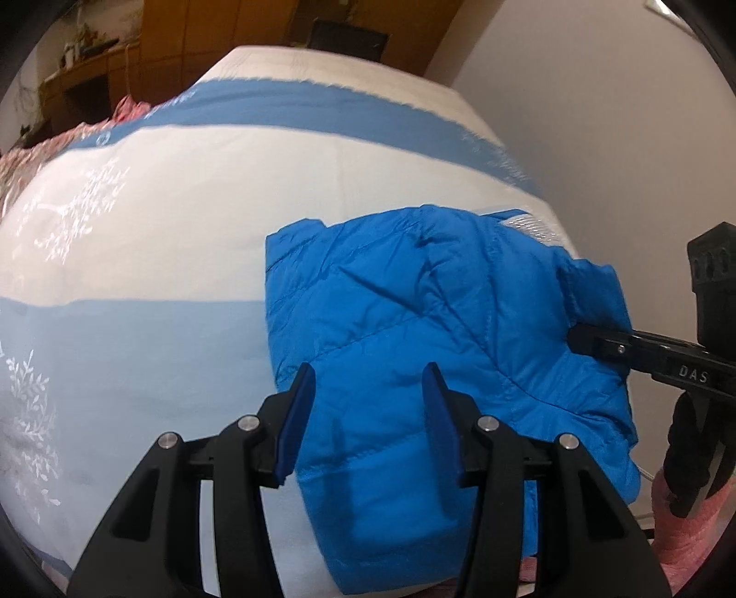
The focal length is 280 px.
Can you tell me which is farther away, the surface at (303, 69) or the surface at (230, 393)?
surface at (303, 69)
Can you tell me which is farther away, the surface at (433, 130) or the surface at (516, 125)?
surface at (516, 125)
Can you tell me which is farther away, the surface at (462, 136) or the surface at (130, 243)?
surface at (462, 136)
Along the viewing direction, how far away is the surface at (301, 76), in centimeters? Number only.
55.8
What is the distance between the surface at (303, 69) and the surface at (516, 125), measured point to point, in centimeters? Number only.
123.4
What distance is there between the surface at (130, 243) and the surface at (433, 130), in centimeters? Number only.
67.4
